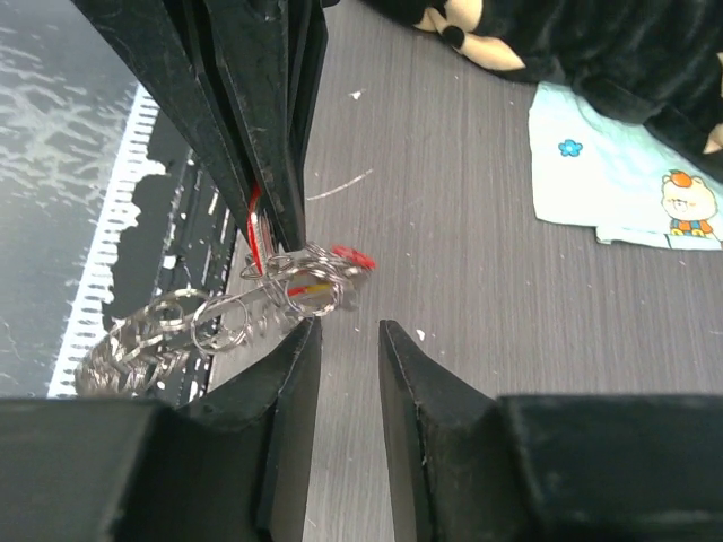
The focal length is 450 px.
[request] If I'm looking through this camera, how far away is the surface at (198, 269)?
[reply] 424 mm.
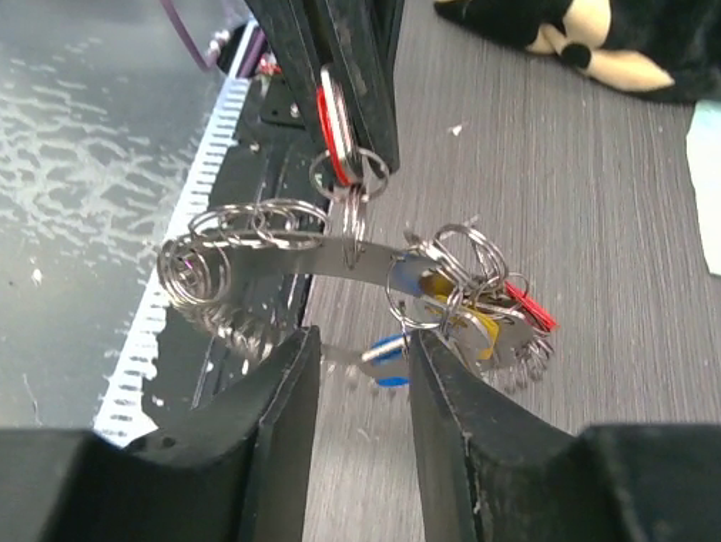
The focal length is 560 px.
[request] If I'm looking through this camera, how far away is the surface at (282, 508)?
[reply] 85 mm.
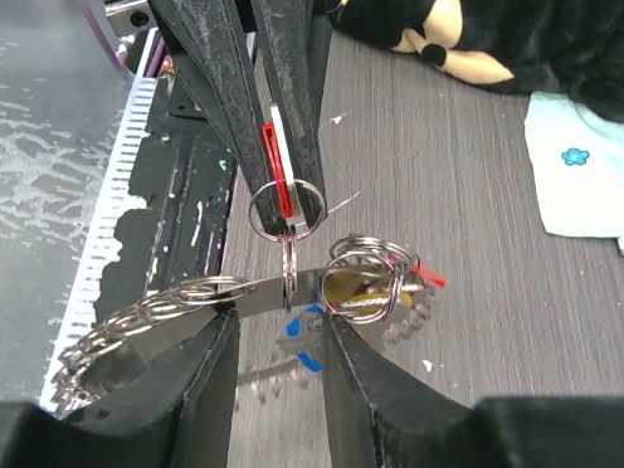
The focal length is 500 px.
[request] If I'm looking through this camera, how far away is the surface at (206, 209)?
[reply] 486 mm.
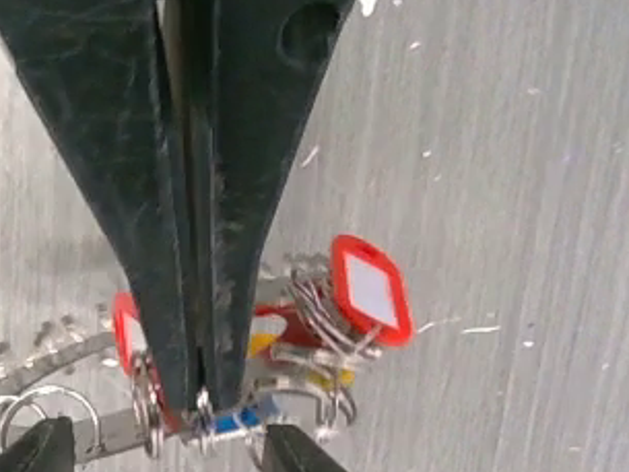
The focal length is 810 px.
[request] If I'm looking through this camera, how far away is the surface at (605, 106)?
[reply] 382 mm.
